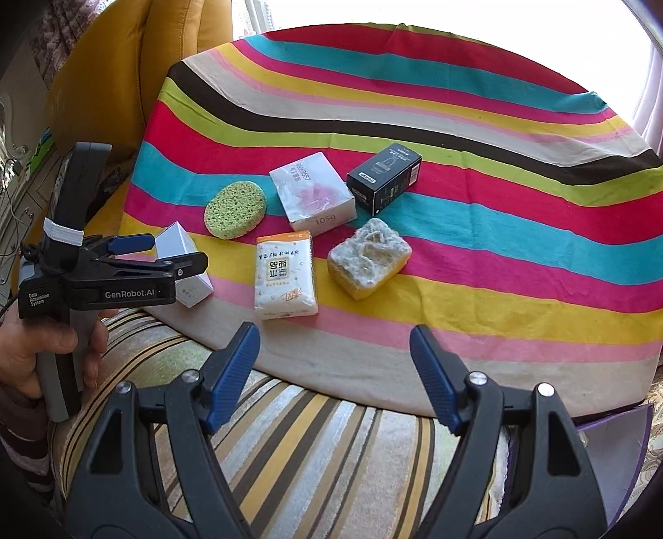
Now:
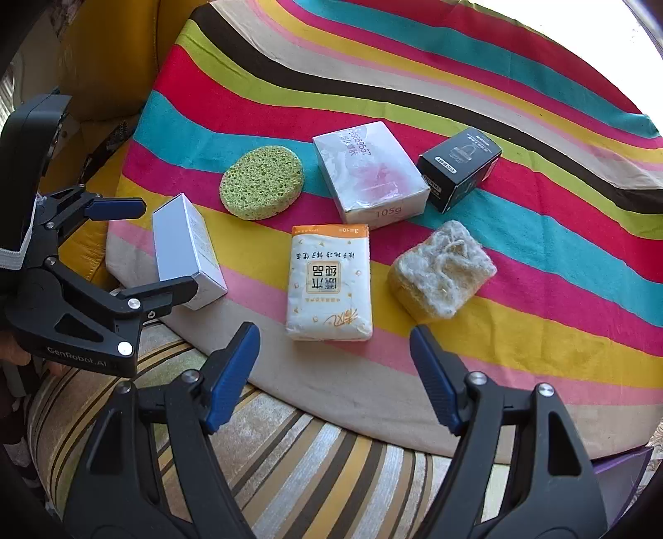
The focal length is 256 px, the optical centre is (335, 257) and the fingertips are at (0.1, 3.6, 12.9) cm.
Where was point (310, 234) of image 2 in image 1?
[268, 241]
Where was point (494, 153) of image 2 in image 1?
[412, 160]
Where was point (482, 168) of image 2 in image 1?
[400, 174]
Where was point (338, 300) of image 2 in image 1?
[288, 283]
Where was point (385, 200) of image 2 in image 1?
[319, 211]
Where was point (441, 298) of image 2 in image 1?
[363, 274]
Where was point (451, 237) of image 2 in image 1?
[370, 230]
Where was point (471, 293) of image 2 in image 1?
[390, 269]
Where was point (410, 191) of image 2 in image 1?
[339, 201]
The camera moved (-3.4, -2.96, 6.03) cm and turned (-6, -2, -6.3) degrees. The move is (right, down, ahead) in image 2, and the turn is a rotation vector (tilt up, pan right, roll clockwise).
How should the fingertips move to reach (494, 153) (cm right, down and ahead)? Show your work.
Match in image 1: (412, 160)
Lens distortion: too large to triangulate
Estimated depth ≈ 17.7 cm
Right of the camera ≈ 13.7 cm
Down from the camera ≈ -9.0 cm
From the fingertips = (right, down, depth) − fingertips = (13.7, -9.0, 17.7) − (0.1, 3.6, 12.9) = (13.6, -12.6, 4.8) cm
Between the fingers? no
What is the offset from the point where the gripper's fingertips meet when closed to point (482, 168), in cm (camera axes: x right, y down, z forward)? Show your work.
Match in image 1: (400, 174)
Lens distortion: too large to triangulate
Estimated depth ≈ 17.2 cm
Right of the camera ≈ 11.7 cm
Down from the camera ≈ -7.2 cm
From the fingertips = (right, down, depth) − fingertips = (11.7, -7.2, 17.2) − (0.1, 3.6, 12.9) = (11.6, -10.8, 4.3) cm
Between the fingers? no
